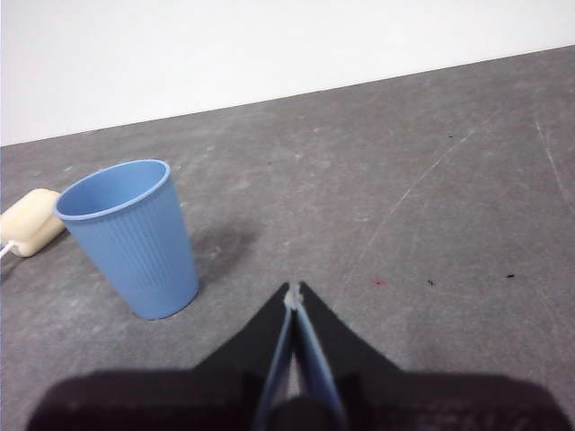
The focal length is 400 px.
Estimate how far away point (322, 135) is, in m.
0.56
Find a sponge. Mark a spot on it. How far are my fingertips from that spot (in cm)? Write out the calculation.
Where the fingertips would meet: pixel (294, 292), depth ≈ 13.4 cm
Sponge: pixel (32, 222), depth ≈ 44.0 cm
Forward = object depth - fingertip depth = 44.0 - 13.4 = 30.6 cm
Right of the fingertips ≈ -28.3 cm
Down from the fingertips ≈ -1.7 cm
Straight-line distance = √(forward² + right² + down²) = √(30.6² + (-28.3)² + (-1.7)²) = 41.7 cm
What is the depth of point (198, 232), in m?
0.42
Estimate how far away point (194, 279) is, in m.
0.33
